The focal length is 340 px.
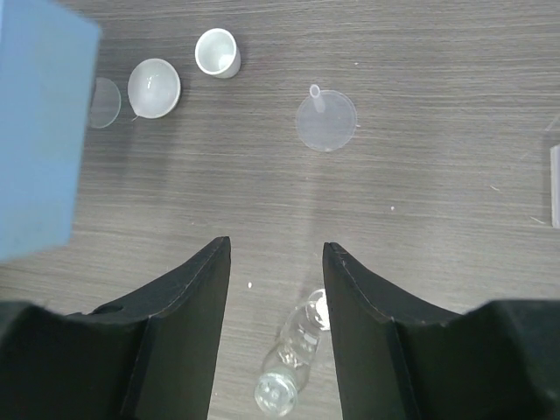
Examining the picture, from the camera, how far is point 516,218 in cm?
32.0

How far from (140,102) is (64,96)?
0.530 ft

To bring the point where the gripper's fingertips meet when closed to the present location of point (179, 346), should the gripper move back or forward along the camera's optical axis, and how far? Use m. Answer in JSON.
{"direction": "back", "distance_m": 0.070}

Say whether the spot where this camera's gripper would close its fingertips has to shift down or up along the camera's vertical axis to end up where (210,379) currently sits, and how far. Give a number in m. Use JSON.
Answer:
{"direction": "down", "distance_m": 0.039}

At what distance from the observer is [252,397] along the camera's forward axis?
0.382 metres

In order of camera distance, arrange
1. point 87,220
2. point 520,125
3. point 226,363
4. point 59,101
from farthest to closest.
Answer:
point 87,220, point 226,363, point 520,125, point 59,101

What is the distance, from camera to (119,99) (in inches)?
16.23

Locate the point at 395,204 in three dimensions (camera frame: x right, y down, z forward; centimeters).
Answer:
(11.5, -0.5, 34.4)

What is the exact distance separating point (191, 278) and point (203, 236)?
0.984 ft

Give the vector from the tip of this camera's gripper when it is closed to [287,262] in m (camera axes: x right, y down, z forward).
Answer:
(0.009, 0.039, 0.221)

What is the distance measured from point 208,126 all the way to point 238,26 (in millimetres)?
115

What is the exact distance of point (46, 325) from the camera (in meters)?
0.039

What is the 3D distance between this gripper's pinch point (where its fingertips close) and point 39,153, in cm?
18.5

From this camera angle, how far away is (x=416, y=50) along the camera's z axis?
1.108 ft

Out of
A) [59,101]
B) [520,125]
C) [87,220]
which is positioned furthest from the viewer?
[87,220]

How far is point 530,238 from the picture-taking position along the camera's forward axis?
31.7 cm

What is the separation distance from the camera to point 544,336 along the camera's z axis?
0.033 metres

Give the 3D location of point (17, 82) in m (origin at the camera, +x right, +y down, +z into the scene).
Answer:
(-0.156, -0.075, 0.200)

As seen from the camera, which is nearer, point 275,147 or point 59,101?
point 59,101

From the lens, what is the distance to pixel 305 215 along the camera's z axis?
0.365 meters

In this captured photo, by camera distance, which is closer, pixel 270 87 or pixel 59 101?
pixel 59 101

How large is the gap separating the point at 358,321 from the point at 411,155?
29.1cm

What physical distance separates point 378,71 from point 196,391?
0.338 meters

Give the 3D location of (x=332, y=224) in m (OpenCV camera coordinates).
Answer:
(0.053, 0.016, 0.359)

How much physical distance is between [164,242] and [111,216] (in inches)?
3.12

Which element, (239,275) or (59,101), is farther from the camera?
(239,275)

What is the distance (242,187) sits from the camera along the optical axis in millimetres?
380
